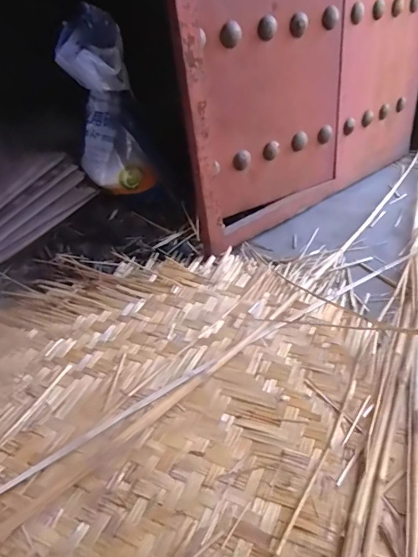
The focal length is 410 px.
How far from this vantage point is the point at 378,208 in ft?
4.660

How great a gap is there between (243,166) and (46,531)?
1.066 m

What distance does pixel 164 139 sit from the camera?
4.313ft

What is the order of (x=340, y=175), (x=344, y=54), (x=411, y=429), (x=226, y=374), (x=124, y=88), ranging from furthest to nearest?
(x=340, y=175) > (x=344, y=54) > (x=124, y=88) > (x=226, y=374) > (x=411, y=429)

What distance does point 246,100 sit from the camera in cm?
121.0

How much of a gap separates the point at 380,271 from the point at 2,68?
138.8cm

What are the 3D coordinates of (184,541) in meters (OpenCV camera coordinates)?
(-0.036, 0.404, 0.633)

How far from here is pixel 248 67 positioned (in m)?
1.167

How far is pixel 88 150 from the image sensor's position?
1.240m

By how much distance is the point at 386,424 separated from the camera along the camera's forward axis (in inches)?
28.59

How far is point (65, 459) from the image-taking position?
78.1cm

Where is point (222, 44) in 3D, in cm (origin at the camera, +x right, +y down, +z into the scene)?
(4.0, -62.9, 109.8)

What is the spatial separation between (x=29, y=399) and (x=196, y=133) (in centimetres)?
73.2

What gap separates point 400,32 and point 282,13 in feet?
1.903

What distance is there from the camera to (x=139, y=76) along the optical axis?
3.915 feet

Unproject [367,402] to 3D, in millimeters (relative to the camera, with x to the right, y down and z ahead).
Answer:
(306, 238, 770)

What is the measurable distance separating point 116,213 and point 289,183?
602 mm

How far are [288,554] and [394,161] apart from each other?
1.636m

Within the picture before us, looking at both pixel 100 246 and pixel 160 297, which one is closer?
pixel 160 297

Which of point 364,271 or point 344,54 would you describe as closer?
point 364,271

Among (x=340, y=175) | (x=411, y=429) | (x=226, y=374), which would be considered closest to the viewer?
(x=411, y=429)

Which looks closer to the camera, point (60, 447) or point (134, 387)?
point (60, 447)

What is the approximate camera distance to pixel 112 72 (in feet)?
3.658
